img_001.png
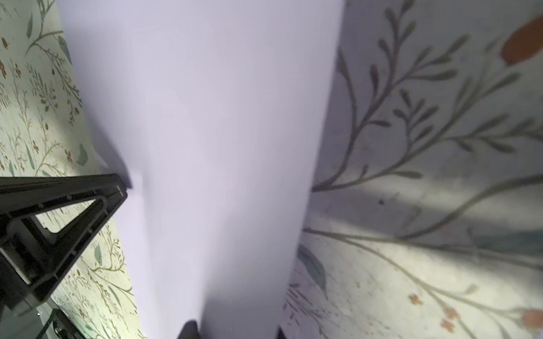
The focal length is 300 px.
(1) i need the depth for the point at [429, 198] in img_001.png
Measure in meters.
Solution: roughly 0.099 m
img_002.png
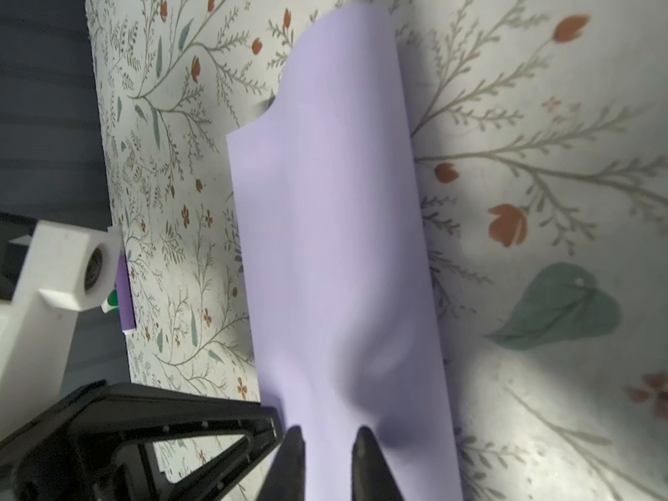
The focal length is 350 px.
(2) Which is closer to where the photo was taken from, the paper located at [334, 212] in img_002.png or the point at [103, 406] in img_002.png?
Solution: the paper located at [334, 212] in img_002.png
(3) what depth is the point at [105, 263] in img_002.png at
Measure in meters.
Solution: roughly 0.149 m
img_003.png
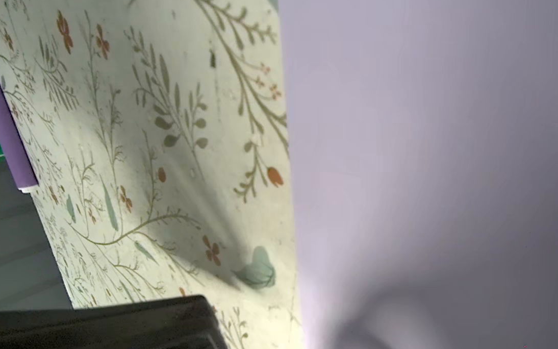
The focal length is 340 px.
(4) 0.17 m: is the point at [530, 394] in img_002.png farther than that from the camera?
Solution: no
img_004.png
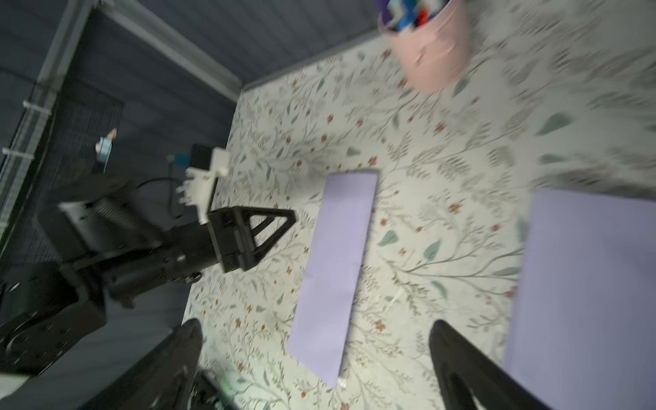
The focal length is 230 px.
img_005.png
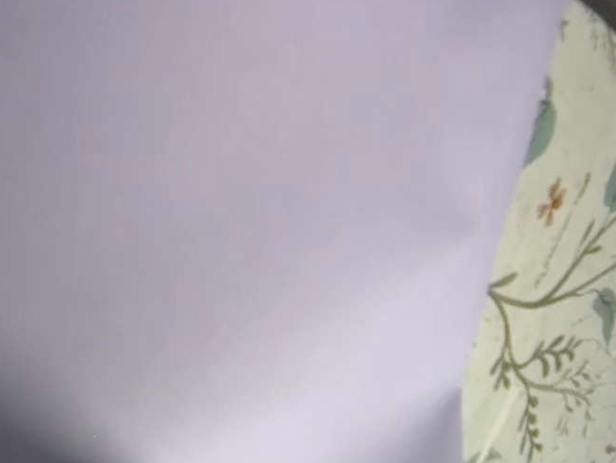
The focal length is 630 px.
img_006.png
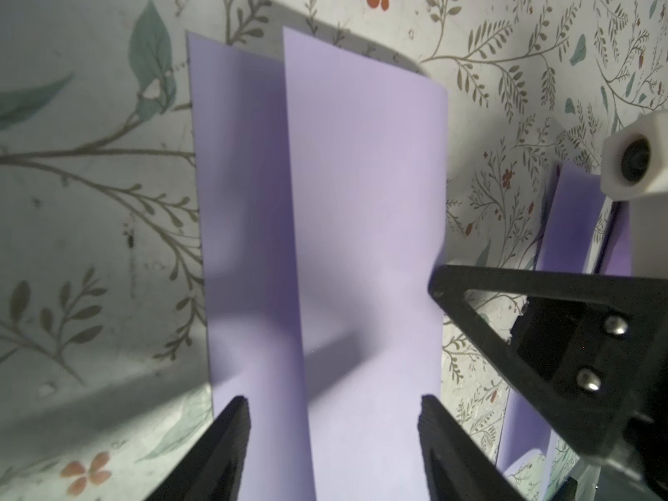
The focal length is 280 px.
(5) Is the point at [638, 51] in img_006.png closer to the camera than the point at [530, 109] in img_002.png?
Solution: no
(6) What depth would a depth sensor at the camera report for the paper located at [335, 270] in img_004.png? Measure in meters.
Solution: roughly 0.394 m
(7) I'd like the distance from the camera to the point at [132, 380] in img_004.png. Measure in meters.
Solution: roughly 0.065 m
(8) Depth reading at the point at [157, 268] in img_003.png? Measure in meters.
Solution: roughly 0.203 m
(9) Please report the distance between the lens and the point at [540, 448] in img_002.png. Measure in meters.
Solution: roughly 0.104 m
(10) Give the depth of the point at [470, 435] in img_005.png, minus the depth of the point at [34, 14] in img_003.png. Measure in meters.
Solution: -0.054 m
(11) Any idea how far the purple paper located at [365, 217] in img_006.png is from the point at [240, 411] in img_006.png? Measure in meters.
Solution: roughly 0.078 m
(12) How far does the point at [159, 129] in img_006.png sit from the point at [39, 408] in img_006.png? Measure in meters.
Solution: roughly 0.083 m
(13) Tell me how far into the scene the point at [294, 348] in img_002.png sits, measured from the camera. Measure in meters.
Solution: roughly 0.130 m
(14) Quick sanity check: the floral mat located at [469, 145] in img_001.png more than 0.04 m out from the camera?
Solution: yes
